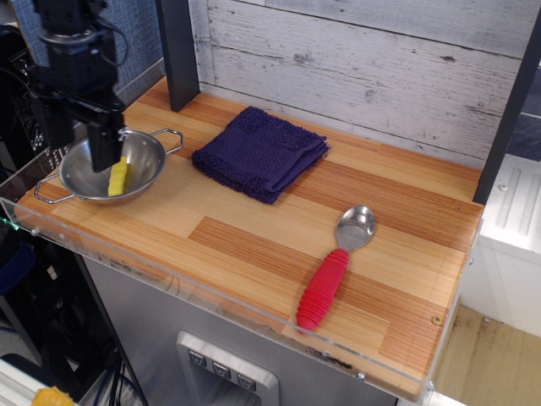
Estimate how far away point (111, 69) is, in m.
0.419
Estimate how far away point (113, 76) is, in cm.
42.4
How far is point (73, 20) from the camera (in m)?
0.369
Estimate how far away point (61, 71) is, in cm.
39.3
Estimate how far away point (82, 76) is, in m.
0.397
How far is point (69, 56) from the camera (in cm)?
38.0
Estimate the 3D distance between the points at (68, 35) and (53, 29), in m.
0.010
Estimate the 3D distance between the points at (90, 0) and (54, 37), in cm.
3.8
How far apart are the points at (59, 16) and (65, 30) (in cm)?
1.0
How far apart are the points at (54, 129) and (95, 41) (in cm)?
9.6
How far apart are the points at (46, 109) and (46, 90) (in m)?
0.016
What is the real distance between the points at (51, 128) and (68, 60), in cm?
8.4
